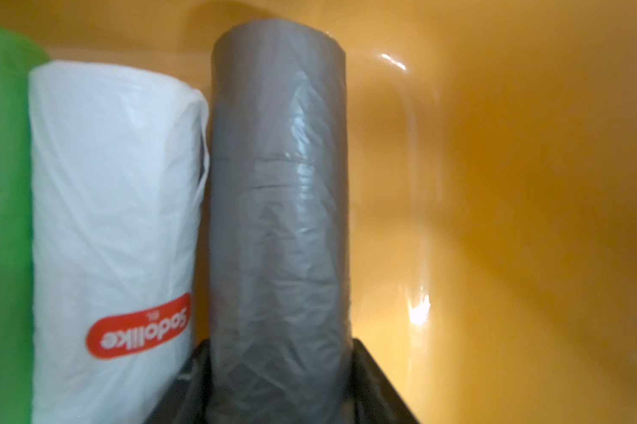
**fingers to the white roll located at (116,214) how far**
0.065 meters

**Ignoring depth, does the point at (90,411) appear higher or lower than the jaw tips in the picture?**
lower

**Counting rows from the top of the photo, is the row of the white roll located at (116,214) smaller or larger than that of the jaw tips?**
smaller

